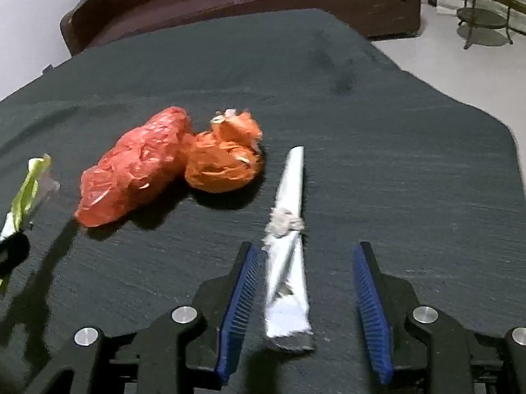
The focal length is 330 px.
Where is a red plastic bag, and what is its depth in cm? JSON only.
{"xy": [133, 167], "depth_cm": 16.0}
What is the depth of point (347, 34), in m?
0.368
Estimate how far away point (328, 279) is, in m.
0.140
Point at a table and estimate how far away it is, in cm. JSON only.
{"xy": [414, 173], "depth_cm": 17.6}
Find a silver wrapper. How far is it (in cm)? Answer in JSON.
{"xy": [287, 248], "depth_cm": 14.1}
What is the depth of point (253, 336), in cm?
12.6
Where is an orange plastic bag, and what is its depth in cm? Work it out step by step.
Pixel: (225, 159)
Edges: (184, 153), (261, 149)
Apparent size = √((261 − 184)² + (153 − 149)²) = 77 px
True size ≈ 4.2 cm
Depth = focal length × true size / apparent size = 330 × 4.2 / 77 = 18.0 cm
